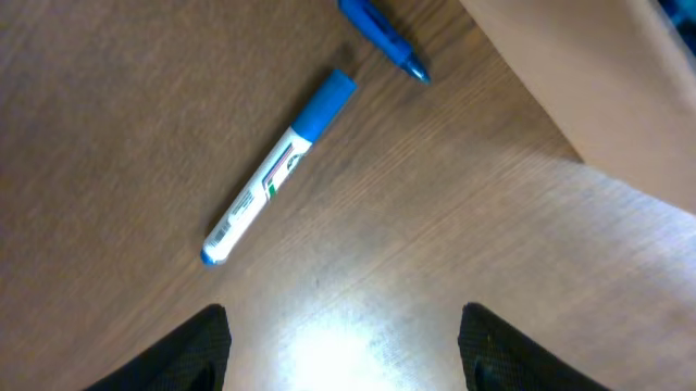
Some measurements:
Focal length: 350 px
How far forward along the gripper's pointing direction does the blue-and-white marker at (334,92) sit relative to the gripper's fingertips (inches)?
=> ~4.4 in.
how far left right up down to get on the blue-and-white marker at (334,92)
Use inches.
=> Left: 0.2 in, up: 1.6 in.
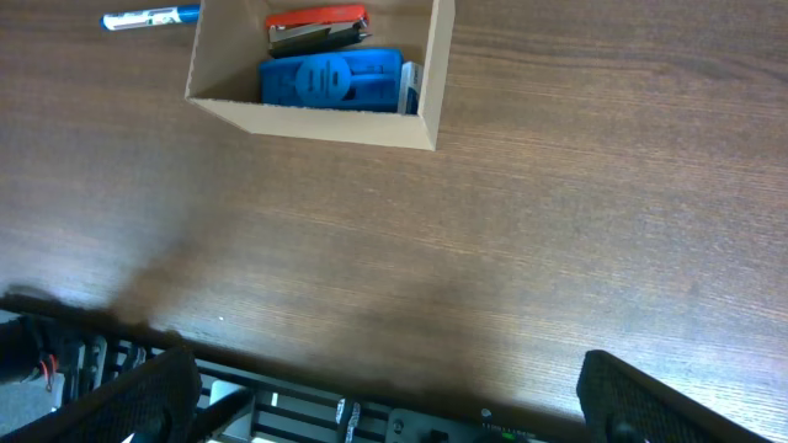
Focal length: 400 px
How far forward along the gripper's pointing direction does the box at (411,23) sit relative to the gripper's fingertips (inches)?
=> ~14.1 in.
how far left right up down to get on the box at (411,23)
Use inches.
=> Right: 0.7 in, up: 3.3 in.
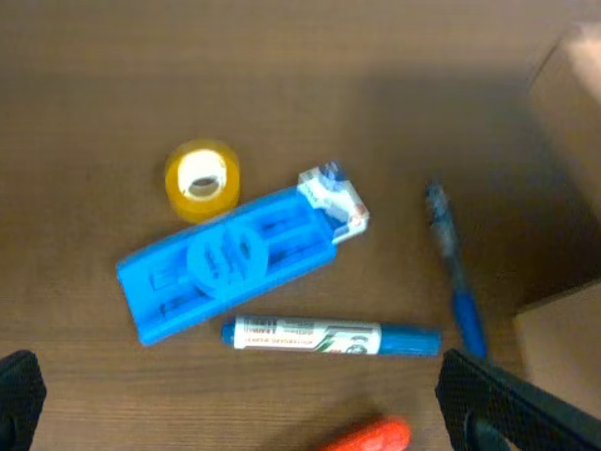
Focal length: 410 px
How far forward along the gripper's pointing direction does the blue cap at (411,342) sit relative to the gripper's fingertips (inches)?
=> ~5.2 in.
